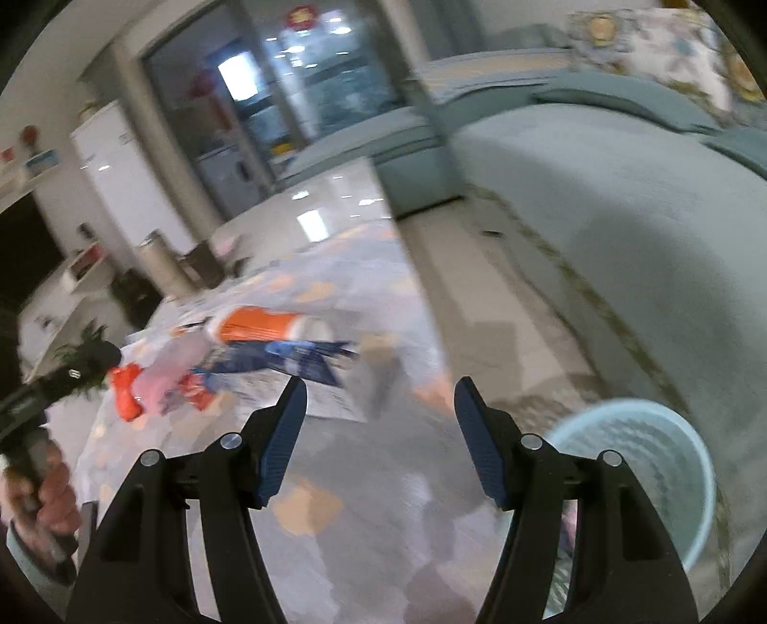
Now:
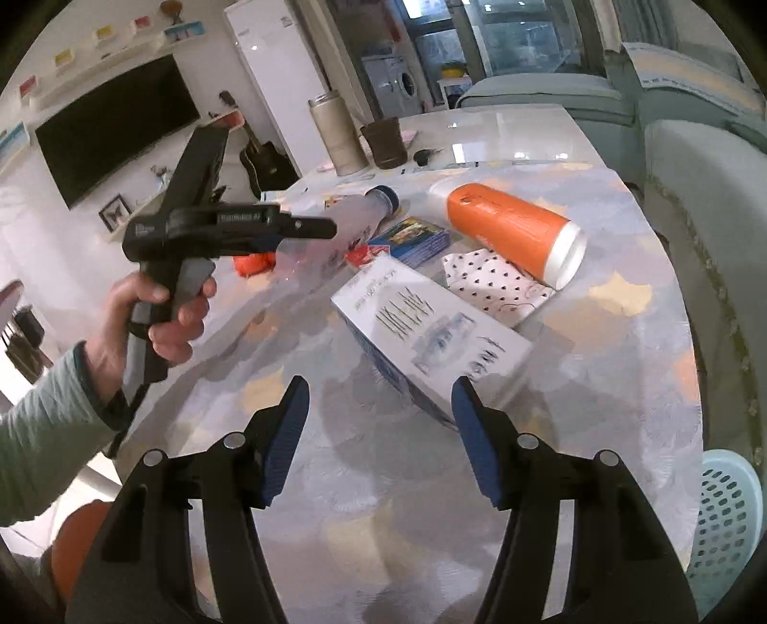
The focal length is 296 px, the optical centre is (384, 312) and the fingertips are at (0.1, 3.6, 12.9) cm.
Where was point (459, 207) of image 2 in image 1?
[222, 337]
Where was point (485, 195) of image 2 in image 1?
[237, 320]
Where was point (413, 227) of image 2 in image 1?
[218, 352]
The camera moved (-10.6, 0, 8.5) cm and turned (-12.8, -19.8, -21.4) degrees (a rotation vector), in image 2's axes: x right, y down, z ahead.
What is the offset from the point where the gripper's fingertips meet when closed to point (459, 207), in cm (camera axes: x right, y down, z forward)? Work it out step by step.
In image 1: (222, 337)
Lens distortion: too large to triangulate
Depth ≈ 20.7 cm
Right of the camera ≈ 5.7 cm
Down from the camera ≈ -7.8 cm
From the fingertips = (right, down, depth) − fingertips = (5.7, -7.8, 20.7) − (0.1, 3.6, 12.9) = (5.6, -11.4, 7.8) cm
If I closed now, would that point be between the fingertips? no
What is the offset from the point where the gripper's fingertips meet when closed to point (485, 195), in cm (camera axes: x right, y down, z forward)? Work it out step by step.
In image 1: (237, 320)
Lens distortion: too large to triangulate
Depth ≈ 20.4 cm
Right of the camera ≈ 7.7 cm
Down from the camera ≈ -8.9 cm
From the fingertips = (right, down, depth) − fingertips = (7.7, -8.9, 20.4) − (0.1, 3.6, 12.9) = (7.6, -12.5, 7.5) cm
If I closed now, would that point be between the fingertips? no
